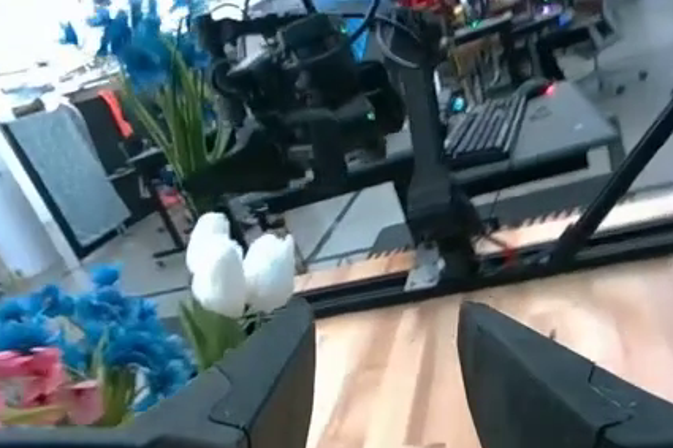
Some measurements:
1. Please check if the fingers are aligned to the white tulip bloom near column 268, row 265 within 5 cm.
no
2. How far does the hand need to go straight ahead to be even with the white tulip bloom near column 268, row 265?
The white tulip bloom near column 268, row 265: 17.7 cm.
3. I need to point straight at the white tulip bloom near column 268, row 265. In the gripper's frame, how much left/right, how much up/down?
You'd move 5.3 cm left and 6.4 cm down.
